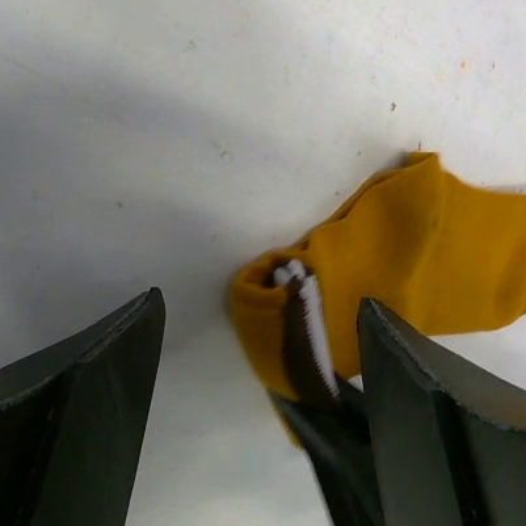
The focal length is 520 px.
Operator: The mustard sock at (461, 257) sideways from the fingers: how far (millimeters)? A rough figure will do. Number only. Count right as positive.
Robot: 95
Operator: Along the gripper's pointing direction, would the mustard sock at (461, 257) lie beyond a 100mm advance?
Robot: nope
